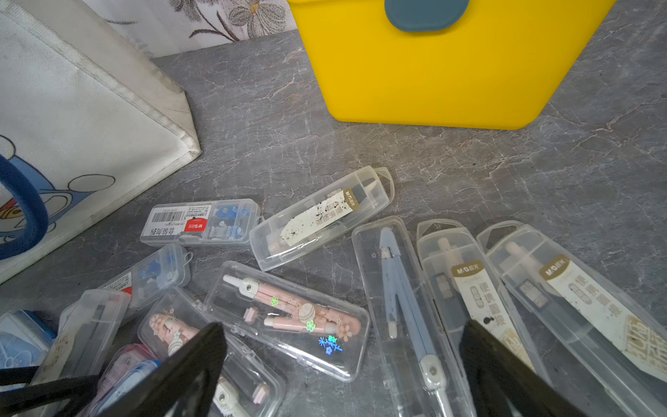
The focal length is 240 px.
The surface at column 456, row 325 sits 17 cm from the camera.
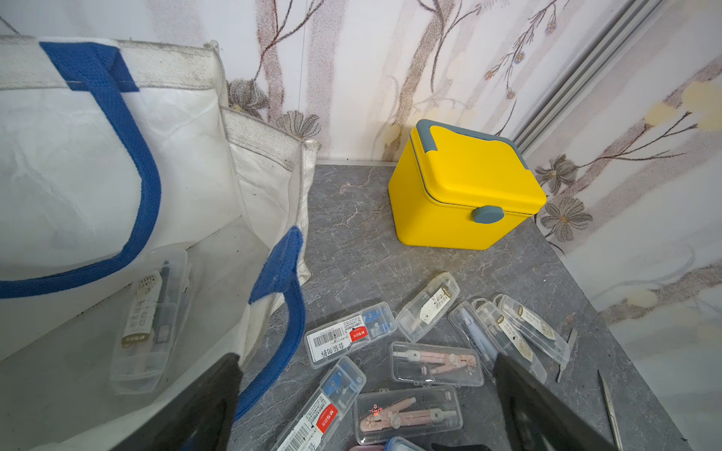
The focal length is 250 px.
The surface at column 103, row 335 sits 26 cm from the camera.
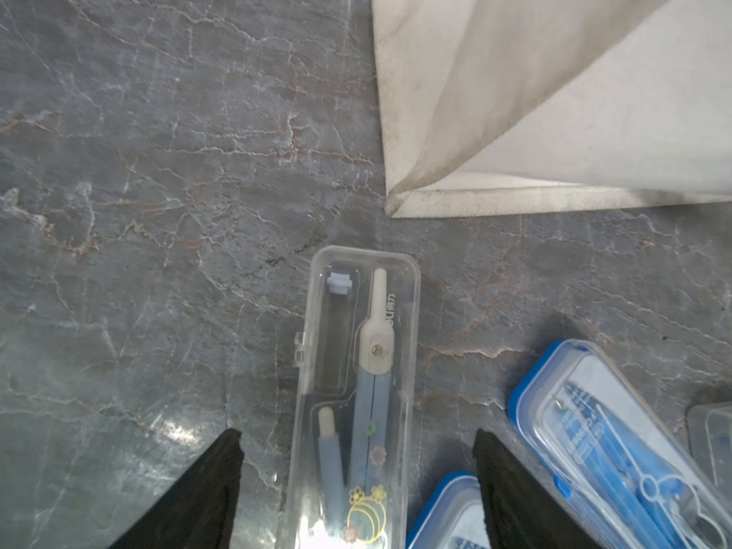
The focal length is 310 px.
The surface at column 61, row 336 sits 11 cm from the camera.
